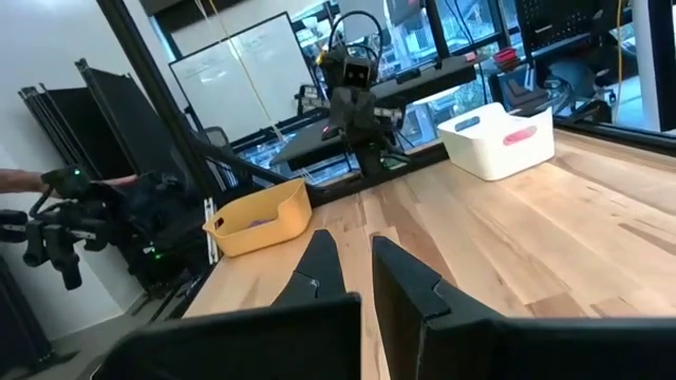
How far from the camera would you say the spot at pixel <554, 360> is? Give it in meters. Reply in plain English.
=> That's 0.04 m.
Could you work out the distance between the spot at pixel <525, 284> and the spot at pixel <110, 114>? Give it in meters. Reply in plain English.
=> The distance is about 2.76 m.
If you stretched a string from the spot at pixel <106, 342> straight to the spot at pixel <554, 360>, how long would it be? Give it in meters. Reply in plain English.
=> Close to 3.22 m.
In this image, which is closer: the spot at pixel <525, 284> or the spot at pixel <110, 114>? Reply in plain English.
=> The spot at pixel <525, 284>, by the look of it.
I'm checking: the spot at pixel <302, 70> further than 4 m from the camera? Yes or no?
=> no
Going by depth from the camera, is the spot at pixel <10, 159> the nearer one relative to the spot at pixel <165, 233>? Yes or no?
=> no
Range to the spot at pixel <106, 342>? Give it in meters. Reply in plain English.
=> About 2.49 m from the camera.
